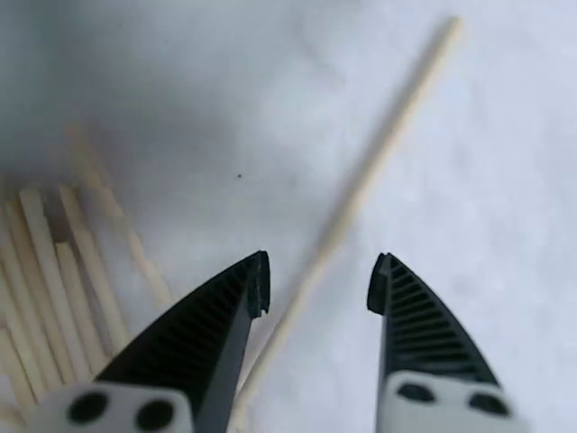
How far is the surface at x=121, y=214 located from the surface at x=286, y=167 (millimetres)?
59 mm
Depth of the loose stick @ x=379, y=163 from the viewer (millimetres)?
127 mm
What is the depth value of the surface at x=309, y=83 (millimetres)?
120 mm
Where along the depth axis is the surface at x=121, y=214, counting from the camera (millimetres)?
141 mm
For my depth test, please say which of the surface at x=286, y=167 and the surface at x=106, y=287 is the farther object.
the surface at x=106, y=287
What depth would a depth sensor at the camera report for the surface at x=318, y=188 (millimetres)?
131 mm
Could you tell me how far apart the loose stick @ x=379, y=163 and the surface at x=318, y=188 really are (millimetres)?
20 mm
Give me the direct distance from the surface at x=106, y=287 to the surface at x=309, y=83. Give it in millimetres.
102 mm
